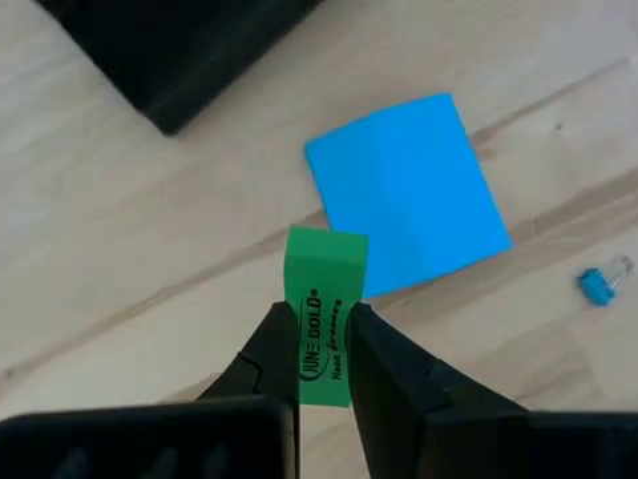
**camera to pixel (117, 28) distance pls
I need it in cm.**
around 19.0 centimetres

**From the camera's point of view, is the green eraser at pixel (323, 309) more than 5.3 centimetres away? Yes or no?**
yes

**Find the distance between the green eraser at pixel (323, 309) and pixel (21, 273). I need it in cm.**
around 16.9 centimetres

